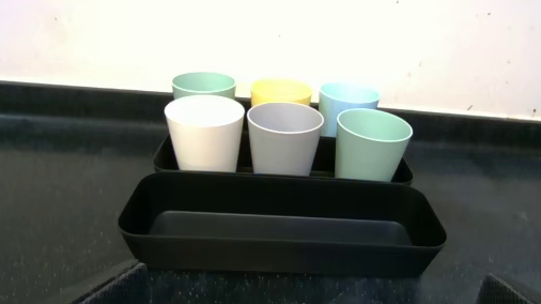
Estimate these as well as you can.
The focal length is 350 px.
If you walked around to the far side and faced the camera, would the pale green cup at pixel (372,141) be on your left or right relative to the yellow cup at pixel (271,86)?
Left
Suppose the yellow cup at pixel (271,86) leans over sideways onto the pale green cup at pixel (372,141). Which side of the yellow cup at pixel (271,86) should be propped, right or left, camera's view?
Right
